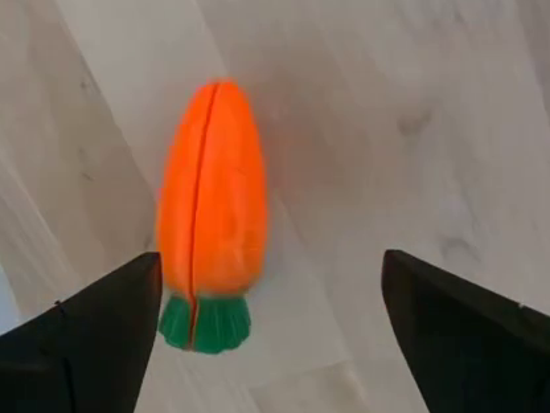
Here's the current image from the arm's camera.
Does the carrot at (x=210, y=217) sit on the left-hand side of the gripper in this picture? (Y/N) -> Y.
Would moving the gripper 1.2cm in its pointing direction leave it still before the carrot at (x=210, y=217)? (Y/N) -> Y.
